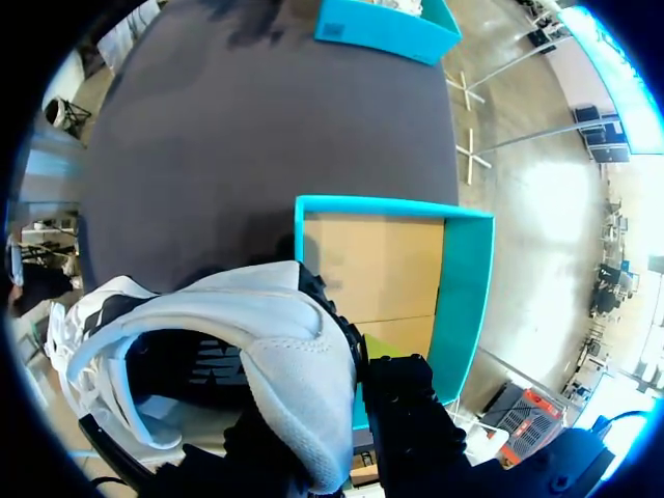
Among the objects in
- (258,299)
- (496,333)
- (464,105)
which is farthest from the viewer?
(496,333)

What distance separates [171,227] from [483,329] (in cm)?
216.3

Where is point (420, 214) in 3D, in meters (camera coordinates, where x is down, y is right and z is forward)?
(-0.069, 0.125, 0.350)

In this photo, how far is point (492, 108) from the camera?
50.85 inches

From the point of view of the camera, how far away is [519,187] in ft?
4.870

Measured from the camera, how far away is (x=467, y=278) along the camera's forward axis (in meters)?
0.351

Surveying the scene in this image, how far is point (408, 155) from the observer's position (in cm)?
39.0

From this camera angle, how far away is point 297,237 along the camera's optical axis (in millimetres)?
230

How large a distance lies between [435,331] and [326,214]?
0.344 metres

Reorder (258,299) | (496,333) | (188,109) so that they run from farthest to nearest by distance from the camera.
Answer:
(496,333), (188,109), (258,299)

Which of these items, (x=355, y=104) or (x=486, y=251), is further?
(x=355, y=104)

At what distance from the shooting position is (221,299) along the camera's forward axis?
0.272ft

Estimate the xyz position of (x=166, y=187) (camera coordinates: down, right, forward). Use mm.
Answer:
(-129, -342, 295)

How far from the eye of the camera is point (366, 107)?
0.358 meters

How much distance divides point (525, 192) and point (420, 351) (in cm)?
205.0

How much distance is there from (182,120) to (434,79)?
57.8cm

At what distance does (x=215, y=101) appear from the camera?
0.949ft

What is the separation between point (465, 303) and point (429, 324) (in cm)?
11.8

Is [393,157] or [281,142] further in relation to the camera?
[393,157]

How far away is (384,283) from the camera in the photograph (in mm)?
410

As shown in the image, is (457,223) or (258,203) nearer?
(258,203)

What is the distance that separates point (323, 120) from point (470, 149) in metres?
1.436

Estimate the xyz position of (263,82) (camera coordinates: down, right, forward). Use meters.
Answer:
(-0.338, -0.164, 0.305)
